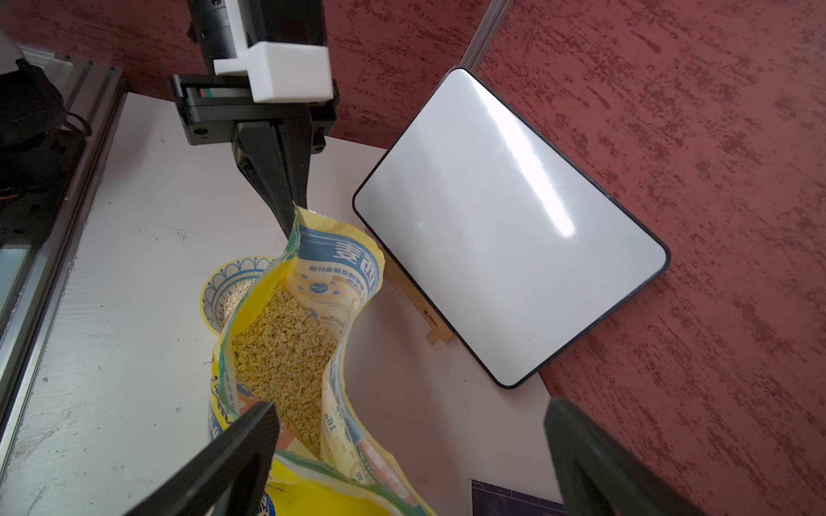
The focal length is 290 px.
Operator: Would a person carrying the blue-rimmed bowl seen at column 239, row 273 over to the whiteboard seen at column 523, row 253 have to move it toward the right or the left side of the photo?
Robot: right
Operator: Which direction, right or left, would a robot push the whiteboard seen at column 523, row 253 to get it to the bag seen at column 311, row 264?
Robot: left
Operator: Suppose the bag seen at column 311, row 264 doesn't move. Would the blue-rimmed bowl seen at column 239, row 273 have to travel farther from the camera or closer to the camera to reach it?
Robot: closer
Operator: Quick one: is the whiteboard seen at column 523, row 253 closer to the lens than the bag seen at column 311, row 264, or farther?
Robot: farther
